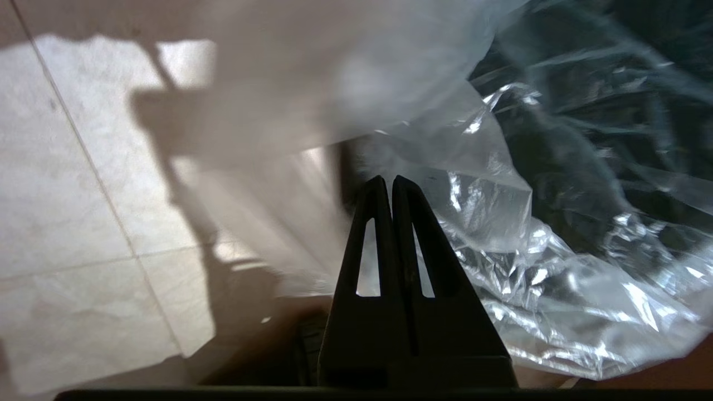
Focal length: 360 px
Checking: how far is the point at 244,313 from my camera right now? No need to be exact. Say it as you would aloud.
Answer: fifty-seven centimetres
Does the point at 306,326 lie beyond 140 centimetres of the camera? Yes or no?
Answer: no
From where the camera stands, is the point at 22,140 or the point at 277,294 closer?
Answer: the point at 22,140
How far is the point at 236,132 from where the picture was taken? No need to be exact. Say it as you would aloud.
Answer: forty centimetres
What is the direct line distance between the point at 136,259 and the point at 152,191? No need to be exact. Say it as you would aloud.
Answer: ten centimetres
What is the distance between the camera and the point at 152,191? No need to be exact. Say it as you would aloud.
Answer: forty-one centimetres
